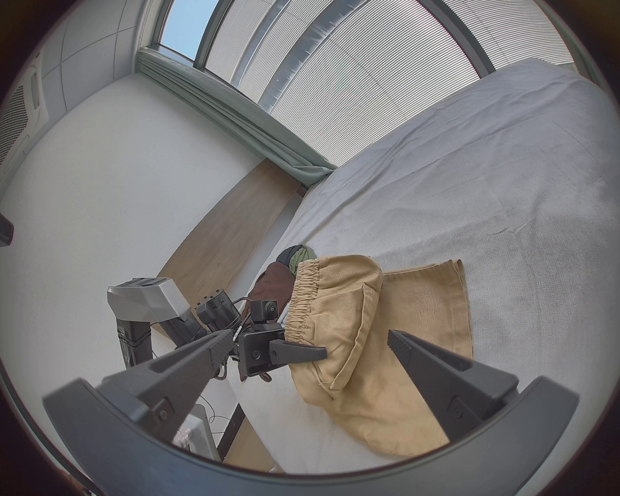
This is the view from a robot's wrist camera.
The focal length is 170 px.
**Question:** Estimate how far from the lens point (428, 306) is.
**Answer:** 20 cm

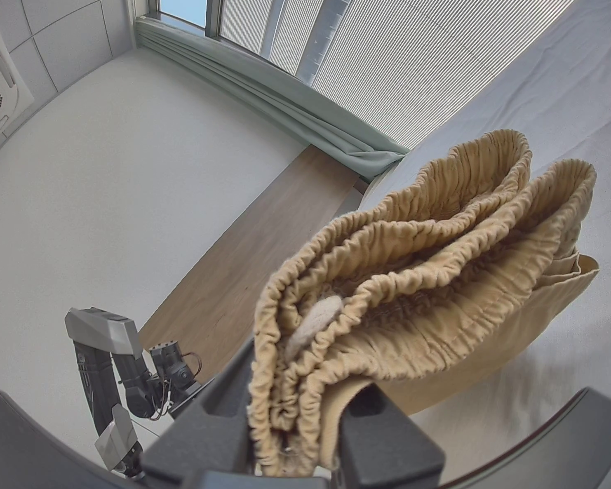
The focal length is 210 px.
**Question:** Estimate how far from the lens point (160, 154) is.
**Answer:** 103 cm

